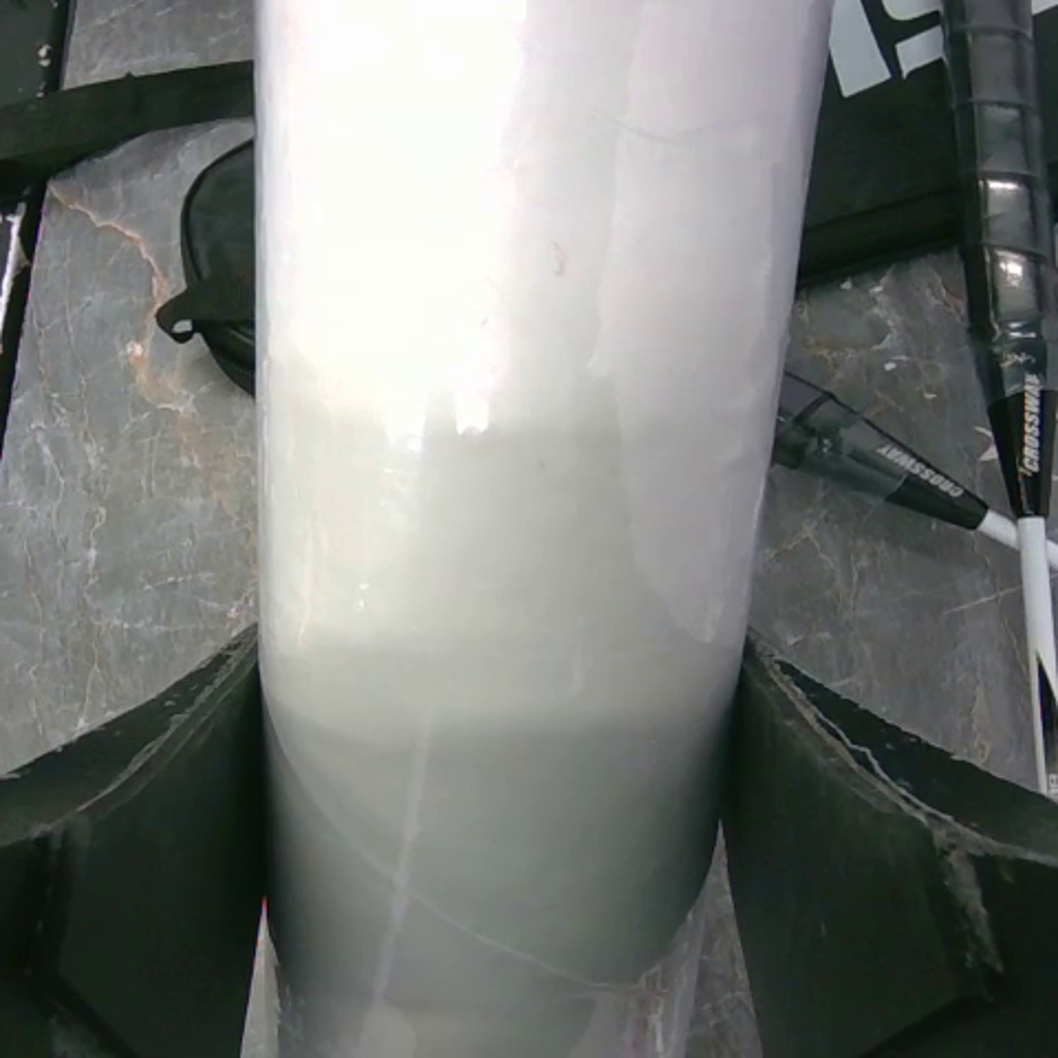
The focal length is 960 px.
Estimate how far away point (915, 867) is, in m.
0.07
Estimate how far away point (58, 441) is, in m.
0.33
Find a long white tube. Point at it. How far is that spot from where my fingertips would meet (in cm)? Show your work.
Where the fingertips would meet: pixel (500, 639), depth ≈ 15.0 cm
Long white tube: pixel (532, 159), depth ≈ 8.4 cm
Ahead = object depth - fingertip depth = 8.4 - 15.0 = -6.6 cm
Right of the fingertips ≈ 0.3 cm
Down from the fingertips ≈ -5.0 cm
Total distance = √(ahead² + right² + down²) = √((-6.6)² + 0.3² + (-5.0)²) = 8.3 cm
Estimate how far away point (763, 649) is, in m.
0.13
